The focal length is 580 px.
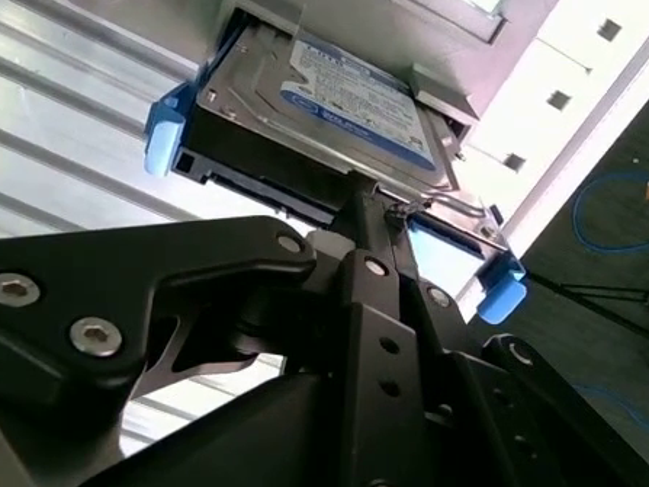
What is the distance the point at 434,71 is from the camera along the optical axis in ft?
0.957

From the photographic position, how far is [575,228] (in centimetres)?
125.6

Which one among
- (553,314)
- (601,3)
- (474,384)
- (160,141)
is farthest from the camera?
(553,314)

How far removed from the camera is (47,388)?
68mm

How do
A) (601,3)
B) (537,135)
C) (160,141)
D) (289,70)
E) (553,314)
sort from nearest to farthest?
1. (160,141)
2. (289,70)
3. (601,3)
4. (537,135)
5. (553,314)

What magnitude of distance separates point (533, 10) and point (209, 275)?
0.805 ft

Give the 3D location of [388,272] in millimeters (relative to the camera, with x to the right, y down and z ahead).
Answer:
(13, 6, 120)

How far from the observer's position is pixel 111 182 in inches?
13.14

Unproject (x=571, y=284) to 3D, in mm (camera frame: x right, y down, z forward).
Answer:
(574, 95, 1328)

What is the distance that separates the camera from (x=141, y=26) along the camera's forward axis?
0.286 m

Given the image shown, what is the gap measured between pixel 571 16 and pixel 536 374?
237 millimetres

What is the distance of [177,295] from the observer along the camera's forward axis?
0.092m

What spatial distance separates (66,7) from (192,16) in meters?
0.064

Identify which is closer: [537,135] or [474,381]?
[474,381]

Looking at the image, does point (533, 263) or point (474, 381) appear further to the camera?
point (533, 263)

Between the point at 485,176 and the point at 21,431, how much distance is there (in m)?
0.297

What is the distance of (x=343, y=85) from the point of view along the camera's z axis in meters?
0.229

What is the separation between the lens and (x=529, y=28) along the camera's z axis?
0.281 meters

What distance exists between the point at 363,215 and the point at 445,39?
176 millimetres

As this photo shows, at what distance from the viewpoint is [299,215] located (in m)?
0.170

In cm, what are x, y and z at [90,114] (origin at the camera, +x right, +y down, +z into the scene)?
(-12.7, -7.0, 31.4)

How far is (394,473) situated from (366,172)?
0.109 m

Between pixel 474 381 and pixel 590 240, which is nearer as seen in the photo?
pixel 474 381
